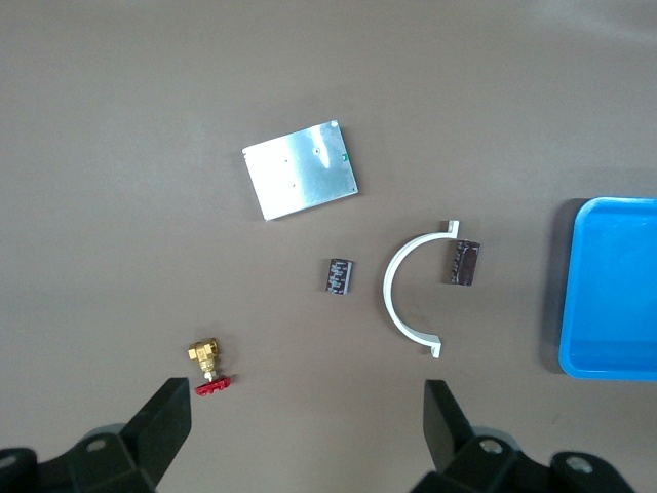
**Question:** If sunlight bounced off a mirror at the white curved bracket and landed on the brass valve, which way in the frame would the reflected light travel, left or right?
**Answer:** left

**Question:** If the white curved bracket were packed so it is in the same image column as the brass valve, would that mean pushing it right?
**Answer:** no

